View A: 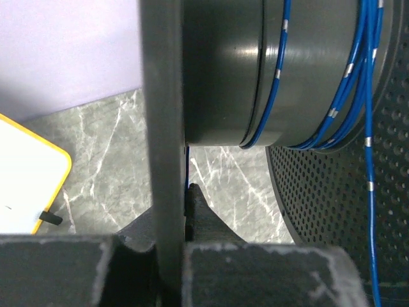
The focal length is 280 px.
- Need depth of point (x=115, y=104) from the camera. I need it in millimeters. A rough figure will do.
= 501
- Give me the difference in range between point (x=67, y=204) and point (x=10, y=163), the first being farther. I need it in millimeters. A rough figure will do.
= 84
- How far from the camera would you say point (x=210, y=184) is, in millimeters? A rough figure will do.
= 491
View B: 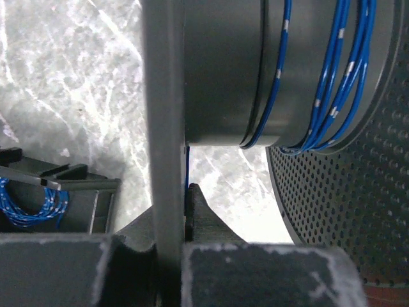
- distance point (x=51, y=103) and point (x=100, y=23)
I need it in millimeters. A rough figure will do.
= 113
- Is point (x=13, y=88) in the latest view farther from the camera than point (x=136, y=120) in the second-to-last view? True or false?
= False.
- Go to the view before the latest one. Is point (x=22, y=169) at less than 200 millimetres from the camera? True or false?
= False.
